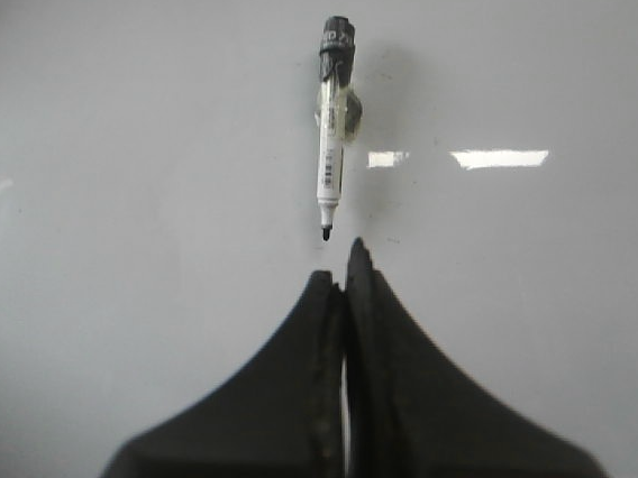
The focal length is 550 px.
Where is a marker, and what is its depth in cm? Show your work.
Location: (331, 125)
Edges: (339, 16), (339, 199)
Span in pixels = 199 − 16 = 183 px
Actual span ≈ 10.8 cm
Distance from the camera = focal length × actual span / span in pixels = 550 × 10.8 / 183 = 32.5 cm
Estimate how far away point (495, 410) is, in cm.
7.0
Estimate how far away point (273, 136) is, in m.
0.35
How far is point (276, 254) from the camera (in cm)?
35.0
